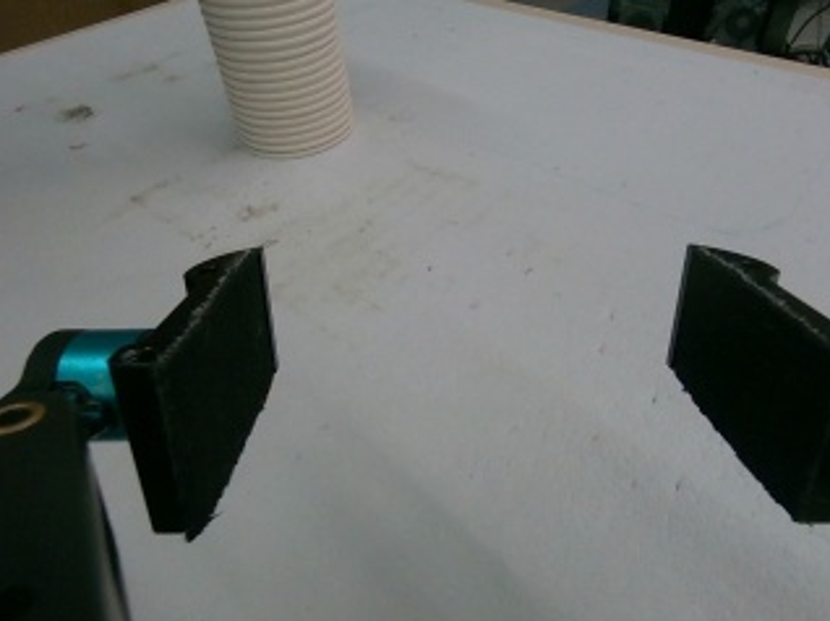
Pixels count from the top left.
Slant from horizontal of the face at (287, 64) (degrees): 87 deg
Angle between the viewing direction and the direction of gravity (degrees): 45 deg
